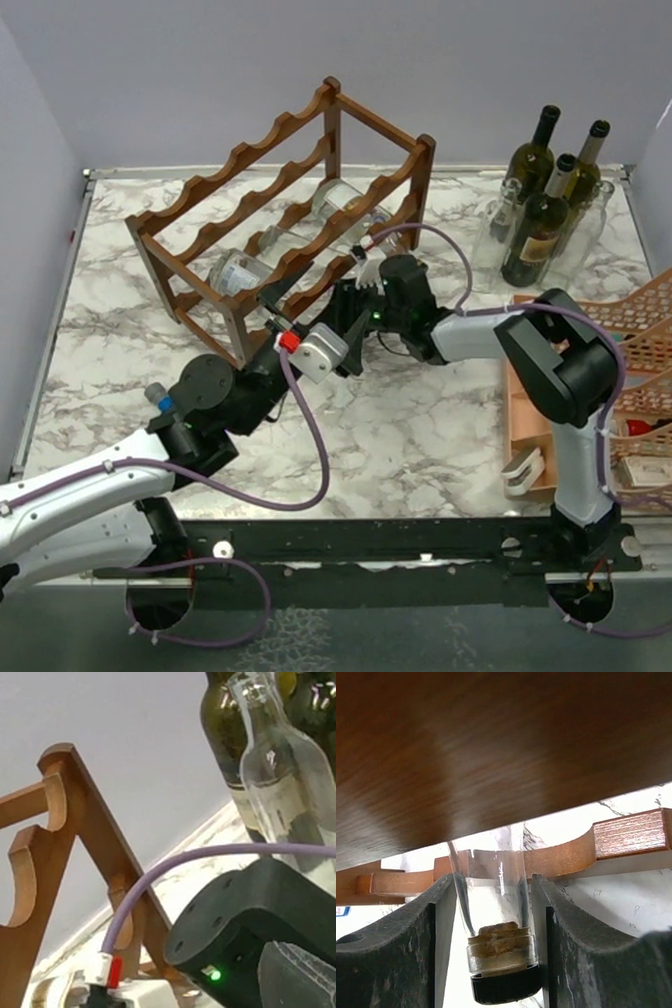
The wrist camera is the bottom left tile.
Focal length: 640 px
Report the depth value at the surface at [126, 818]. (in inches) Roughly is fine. 31 inches
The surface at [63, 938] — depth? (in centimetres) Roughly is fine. 77 centimetres
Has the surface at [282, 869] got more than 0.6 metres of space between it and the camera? no
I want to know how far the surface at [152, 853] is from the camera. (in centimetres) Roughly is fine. 82 centimetres
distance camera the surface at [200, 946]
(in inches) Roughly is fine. 11 inches
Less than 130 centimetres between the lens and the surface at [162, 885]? yes
